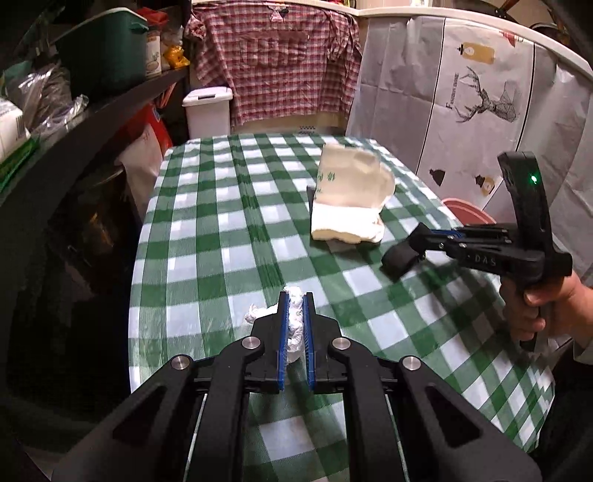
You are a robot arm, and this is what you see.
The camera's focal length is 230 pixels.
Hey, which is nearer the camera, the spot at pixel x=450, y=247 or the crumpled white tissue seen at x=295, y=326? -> Looks like the crumpled white tissue seen at x=295, y=326.
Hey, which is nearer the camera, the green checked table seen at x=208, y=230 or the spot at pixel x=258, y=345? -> Looks like the spot at pixel x=258, y=345.
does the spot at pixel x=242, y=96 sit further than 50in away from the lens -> No
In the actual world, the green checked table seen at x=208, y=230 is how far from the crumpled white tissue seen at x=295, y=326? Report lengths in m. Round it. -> It comes to 0.18m.
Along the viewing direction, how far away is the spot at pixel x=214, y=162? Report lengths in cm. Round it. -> The spot at pixel x=214, y=162 sits about 35cm away.
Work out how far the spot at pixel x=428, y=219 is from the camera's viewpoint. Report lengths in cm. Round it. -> It's roughly 31cm from the lens.
